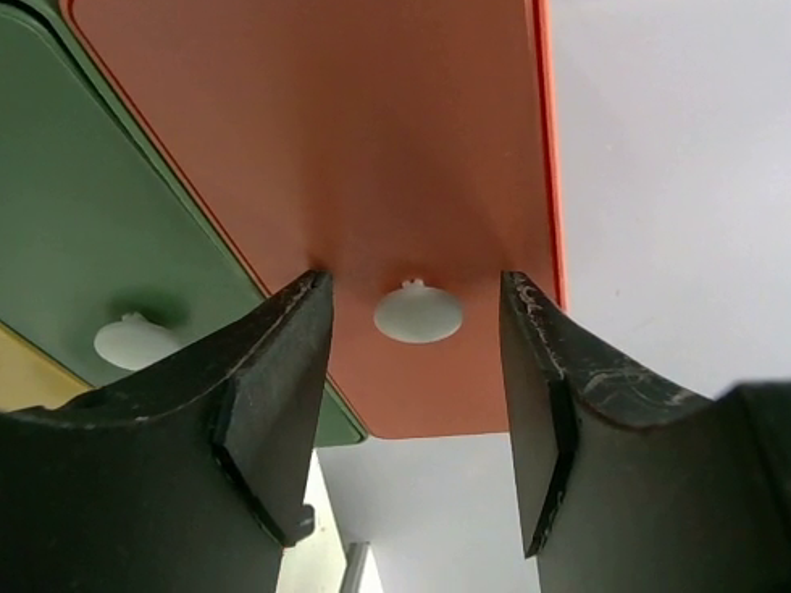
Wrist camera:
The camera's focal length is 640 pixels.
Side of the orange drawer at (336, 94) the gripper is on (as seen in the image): right
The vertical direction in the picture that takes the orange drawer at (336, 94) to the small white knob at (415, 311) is down.
